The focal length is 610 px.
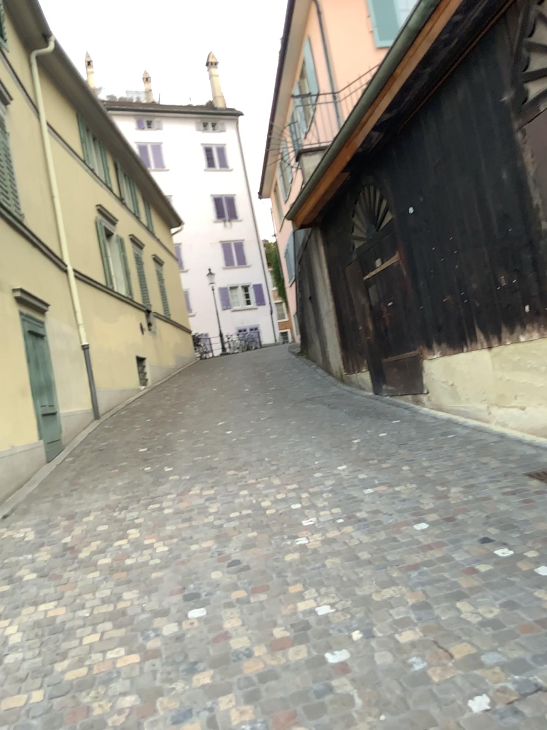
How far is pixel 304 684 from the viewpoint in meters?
2.42

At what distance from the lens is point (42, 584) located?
12.5ft

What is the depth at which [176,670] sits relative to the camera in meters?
2.64

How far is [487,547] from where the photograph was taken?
11.1 ft

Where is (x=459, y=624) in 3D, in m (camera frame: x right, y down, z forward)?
(0.81, 1.15, 2.67)

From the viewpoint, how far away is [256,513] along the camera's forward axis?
458cm

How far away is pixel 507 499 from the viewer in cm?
410

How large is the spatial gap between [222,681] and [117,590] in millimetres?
1272

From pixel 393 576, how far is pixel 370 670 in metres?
0.83

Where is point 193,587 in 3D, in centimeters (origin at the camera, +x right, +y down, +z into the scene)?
(-46, 128, 345)

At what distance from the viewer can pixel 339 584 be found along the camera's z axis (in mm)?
3238

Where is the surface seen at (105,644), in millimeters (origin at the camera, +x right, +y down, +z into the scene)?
(-825, 1372, 2957)

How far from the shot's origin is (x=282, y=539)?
13.1 feet

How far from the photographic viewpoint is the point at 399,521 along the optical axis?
158 inches
